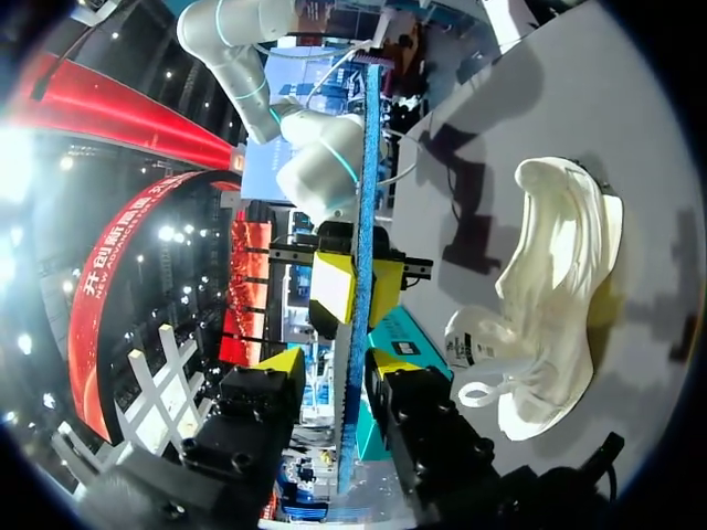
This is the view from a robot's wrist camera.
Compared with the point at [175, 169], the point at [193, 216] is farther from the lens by 0.95 metres.
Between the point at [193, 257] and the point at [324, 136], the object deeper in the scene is the point at [193, 257].
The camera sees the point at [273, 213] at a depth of 6.58 metres.
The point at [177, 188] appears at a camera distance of 3.94 metres.
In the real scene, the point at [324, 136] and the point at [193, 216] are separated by 6.34 metres, point to point.
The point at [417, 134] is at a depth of 0.67 metres.
